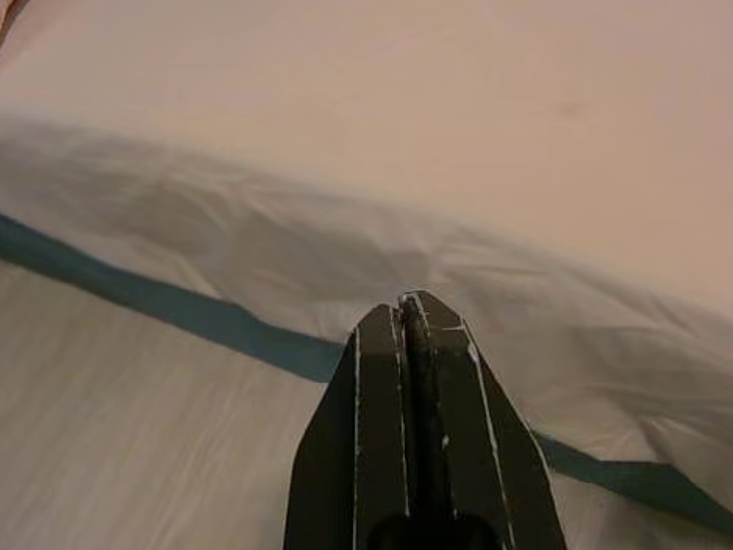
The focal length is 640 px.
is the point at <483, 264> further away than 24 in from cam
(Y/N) N.
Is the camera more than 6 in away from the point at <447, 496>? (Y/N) N.
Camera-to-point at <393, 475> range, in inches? Approximately 2.8 in.
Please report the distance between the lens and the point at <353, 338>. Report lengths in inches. I'd say 3.6 in.
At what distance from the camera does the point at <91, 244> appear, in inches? Around 27.6 in.
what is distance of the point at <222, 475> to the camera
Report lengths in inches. 32.1 in from the camera.
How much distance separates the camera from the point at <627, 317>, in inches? Depth: 16.9 in.
